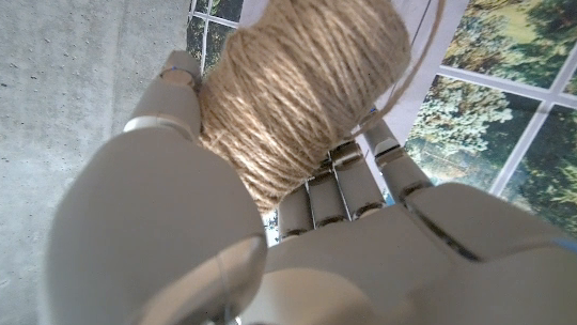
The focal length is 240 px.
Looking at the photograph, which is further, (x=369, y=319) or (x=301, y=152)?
(x=301, y=152)

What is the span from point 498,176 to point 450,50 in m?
0.159

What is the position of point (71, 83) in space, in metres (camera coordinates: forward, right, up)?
(0.678, -0.619, 0.205)

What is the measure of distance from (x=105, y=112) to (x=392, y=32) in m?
0.926

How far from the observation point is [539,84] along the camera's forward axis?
10.39 inches

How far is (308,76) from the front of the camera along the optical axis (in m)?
0.086

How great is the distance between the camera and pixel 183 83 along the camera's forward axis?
0.307ft

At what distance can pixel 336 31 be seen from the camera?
0.084 metres

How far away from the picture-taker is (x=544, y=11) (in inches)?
10.28

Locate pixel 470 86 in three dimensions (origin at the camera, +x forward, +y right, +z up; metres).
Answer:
(0.302, 0.232, 0.089)

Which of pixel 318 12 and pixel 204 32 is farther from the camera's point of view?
pixel 204 32

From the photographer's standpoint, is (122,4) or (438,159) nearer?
(438,159)

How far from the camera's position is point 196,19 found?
2.336ft

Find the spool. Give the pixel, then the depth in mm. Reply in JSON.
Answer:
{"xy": [305, 71], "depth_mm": 86}

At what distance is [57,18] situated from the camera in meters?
0.612

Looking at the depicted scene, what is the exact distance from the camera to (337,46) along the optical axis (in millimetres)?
85

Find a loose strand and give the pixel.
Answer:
[438, 17]

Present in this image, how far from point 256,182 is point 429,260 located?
6.4 cm

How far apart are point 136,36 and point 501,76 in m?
0.901
